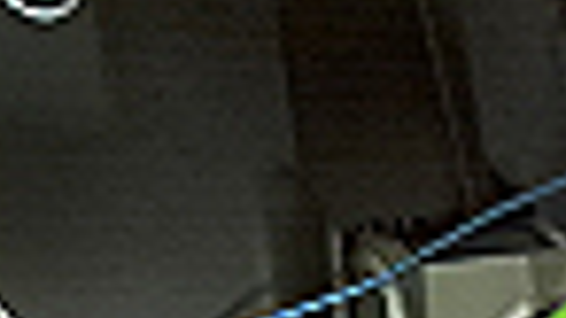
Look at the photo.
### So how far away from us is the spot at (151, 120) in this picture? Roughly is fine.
50 centimeters

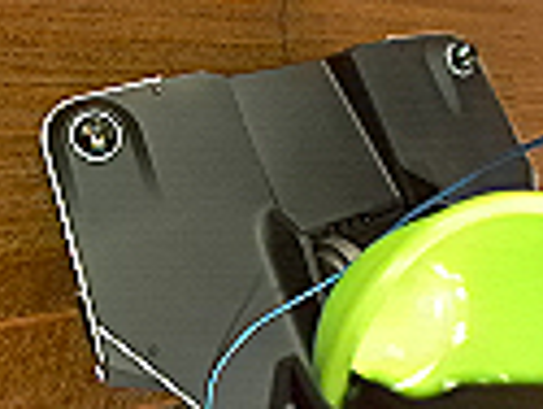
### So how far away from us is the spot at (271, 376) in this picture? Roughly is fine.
41 centimeters

